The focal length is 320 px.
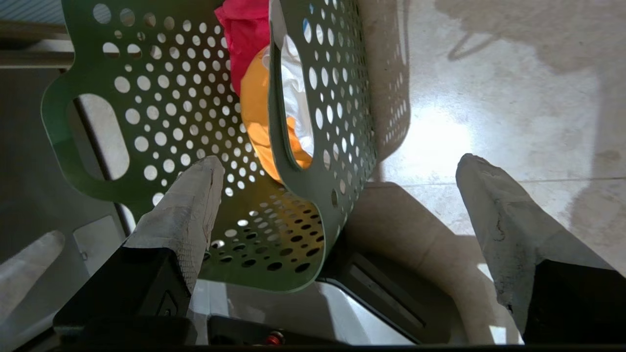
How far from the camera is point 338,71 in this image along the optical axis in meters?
0.348

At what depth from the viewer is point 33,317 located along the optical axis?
0.781 m

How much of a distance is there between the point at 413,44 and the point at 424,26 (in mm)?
28

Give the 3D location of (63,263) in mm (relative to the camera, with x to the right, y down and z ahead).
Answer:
(-683, 234, 843)

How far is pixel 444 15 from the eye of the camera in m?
0.457

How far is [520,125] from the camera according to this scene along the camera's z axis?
18.14 inches

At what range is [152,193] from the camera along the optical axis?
42.2 cm

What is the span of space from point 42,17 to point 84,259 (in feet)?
2.216

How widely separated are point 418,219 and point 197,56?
0.466m

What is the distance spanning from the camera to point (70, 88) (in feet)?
1.105

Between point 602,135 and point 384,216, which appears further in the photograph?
point 384,216

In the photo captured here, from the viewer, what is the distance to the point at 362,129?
44.1cm

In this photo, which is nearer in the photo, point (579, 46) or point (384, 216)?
point (579, 46)

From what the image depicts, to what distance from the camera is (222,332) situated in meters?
0.513

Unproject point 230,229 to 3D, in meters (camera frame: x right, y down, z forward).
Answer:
(-0.132, 0.082, 0.488)

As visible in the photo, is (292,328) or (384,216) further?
(384,216)

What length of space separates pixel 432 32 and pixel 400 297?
1.268 ft

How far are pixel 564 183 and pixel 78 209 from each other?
1.114 meters

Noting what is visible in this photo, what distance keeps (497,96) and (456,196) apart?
17.2 centimetres

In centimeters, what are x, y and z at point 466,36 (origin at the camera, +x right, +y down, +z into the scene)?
(21.8, -20.3, 45.4)

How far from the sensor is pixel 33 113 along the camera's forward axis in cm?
79.7
